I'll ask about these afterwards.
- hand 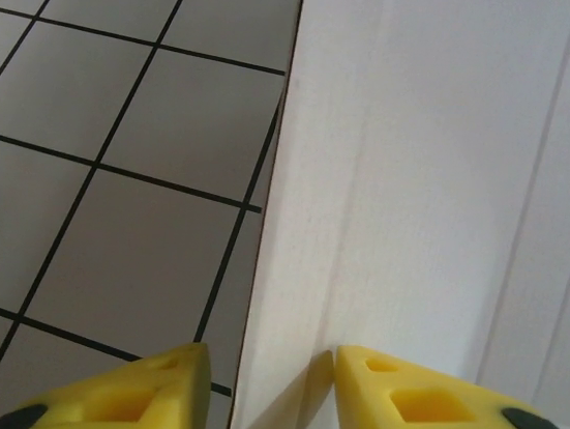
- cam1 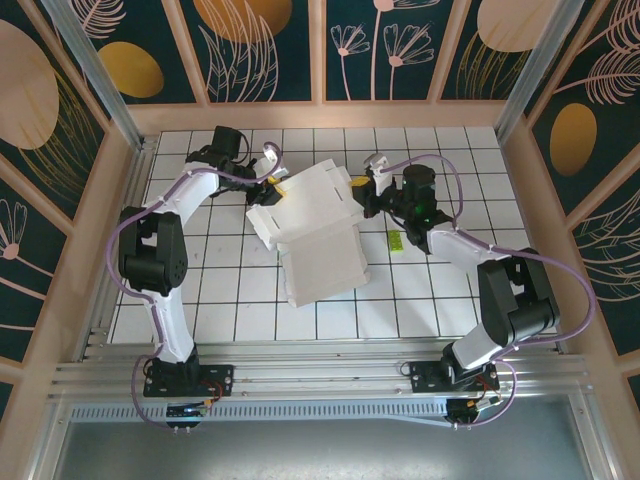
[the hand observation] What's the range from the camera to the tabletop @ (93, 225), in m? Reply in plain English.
The depth of the tabletop @ (93, 225) is 0.239 meters.

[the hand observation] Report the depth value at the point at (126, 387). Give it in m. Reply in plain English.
From where the picture was taken, the point at (126, 387) is about 0.069 meters away.

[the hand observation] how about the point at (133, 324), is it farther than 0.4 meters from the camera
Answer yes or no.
No

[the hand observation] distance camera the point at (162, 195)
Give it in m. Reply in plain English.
The distance between the lens and the point at (162, 195) is 0.246 meters.

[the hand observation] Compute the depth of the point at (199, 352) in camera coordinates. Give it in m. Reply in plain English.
Along the camera's viewing axis, the point at (199, 352) is 0.083 meters out.

